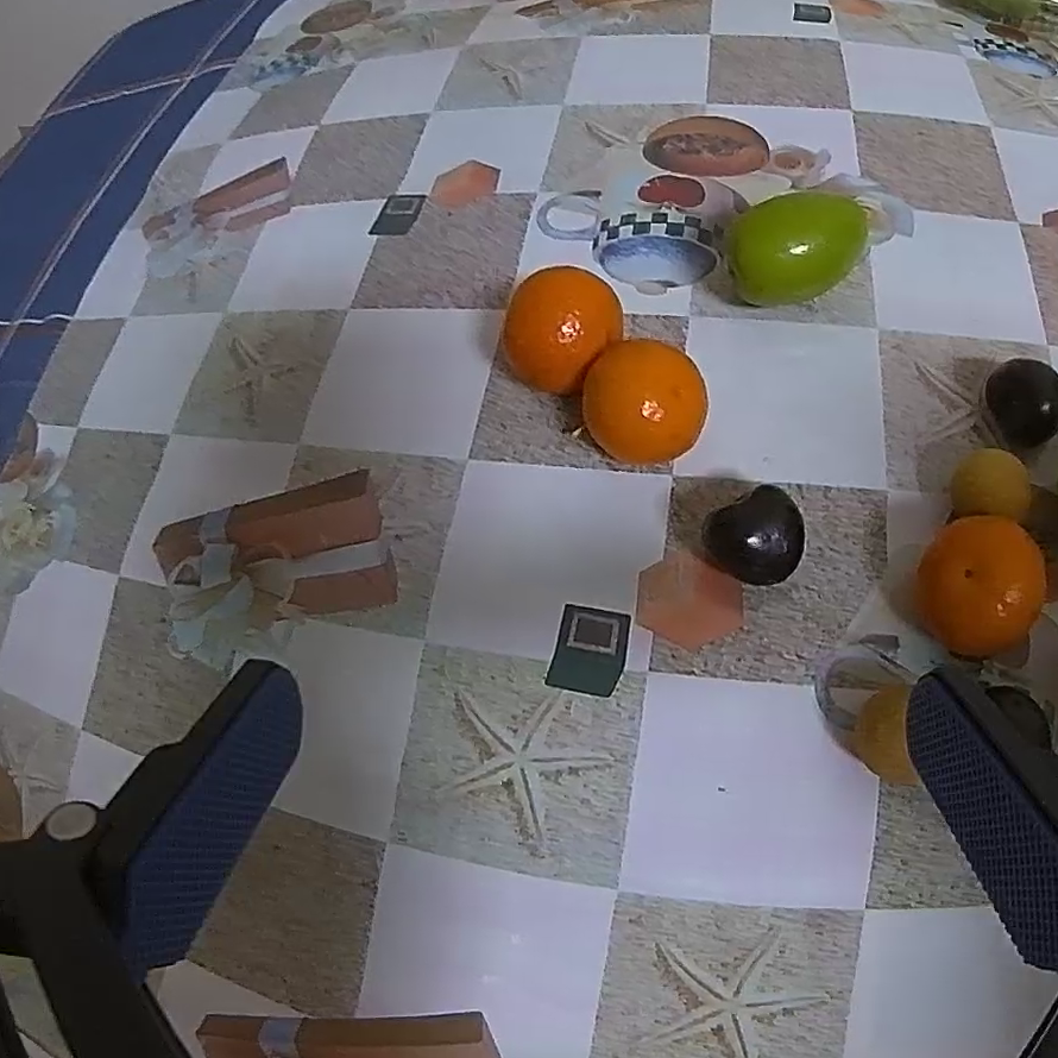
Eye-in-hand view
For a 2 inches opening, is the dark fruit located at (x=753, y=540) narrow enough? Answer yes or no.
Yes
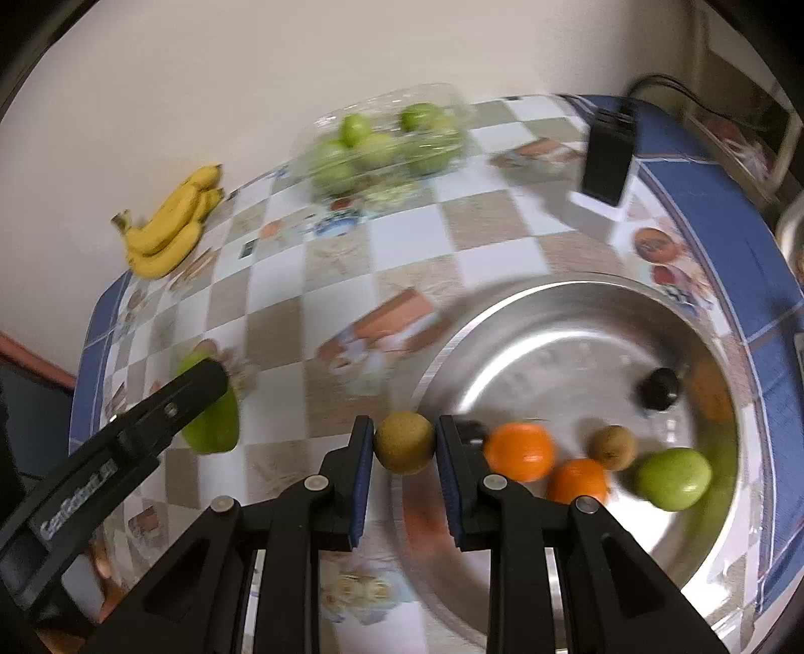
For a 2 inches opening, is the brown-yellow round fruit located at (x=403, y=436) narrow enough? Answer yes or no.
Yes
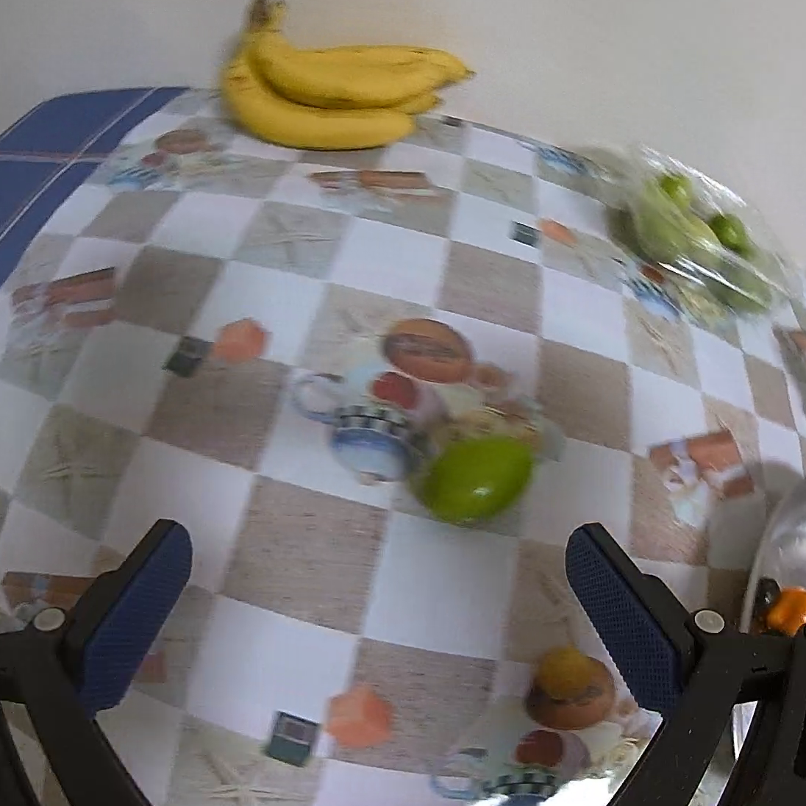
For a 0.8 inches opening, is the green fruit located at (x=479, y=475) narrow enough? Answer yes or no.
No
